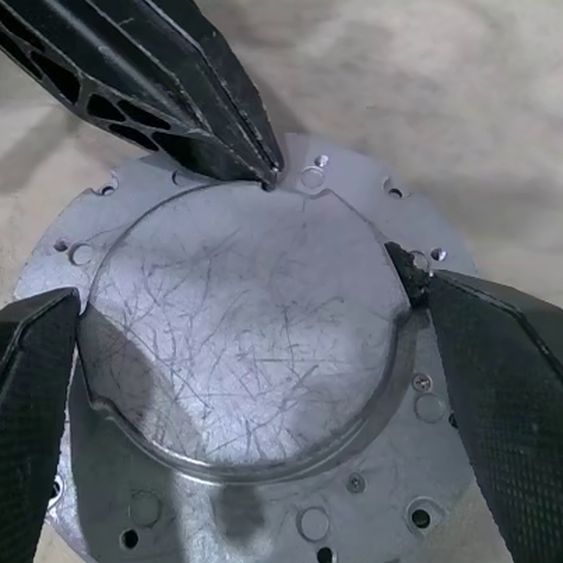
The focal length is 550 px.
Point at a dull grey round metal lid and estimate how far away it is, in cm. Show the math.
Position in the image: (245, 305)
Edge pixels: (96, 273), (385, 373)
Size in the image = √((385 - 96)² + (373 - 273)²) = 306 px
Real size ≈ 5.5 cm
Depth = focal length × real size / size in the image = 550 × 5.5 / 306 = 9.9 cm
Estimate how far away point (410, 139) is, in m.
0.165
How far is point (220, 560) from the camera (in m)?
0.084
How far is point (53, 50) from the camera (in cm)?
10.0
